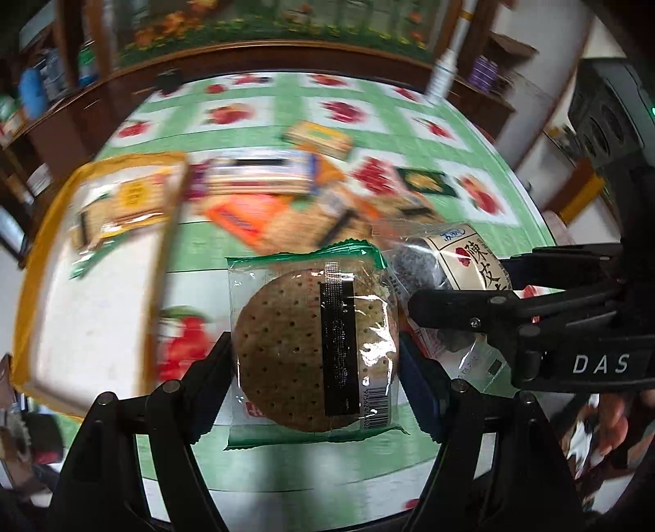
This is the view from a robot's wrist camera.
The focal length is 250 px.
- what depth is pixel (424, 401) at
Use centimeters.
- 7.2 centimetres
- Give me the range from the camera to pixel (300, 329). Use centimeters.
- 10.1 centimetres
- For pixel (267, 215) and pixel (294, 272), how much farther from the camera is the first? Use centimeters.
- 11.8 centimetres
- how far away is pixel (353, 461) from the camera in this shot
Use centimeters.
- 15.0 centimetres
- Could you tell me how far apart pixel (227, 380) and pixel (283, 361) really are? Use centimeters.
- 2.5 centimetres
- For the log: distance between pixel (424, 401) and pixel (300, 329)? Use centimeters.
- 5.6 centimetres
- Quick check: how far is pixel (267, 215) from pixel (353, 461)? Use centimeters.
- 22.5 centimetres
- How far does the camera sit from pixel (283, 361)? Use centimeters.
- 9.7 centimetres
